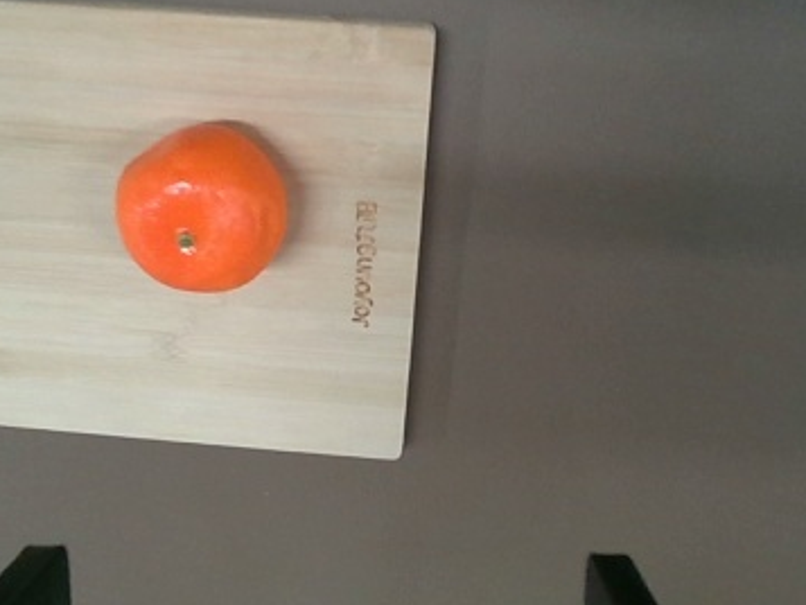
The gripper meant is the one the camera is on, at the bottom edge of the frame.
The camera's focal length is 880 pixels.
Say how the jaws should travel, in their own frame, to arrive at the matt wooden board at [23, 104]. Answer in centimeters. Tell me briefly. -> Move 16.1 centimetres left, 11.9 centimetres up and 26.0 centimetres forward.
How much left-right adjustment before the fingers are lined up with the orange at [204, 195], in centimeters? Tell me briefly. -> Roughly 6.6 centimetres left.
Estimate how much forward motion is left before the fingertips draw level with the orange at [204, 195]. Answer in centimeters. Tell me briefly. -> 21.2 centimetres along the approach axis.
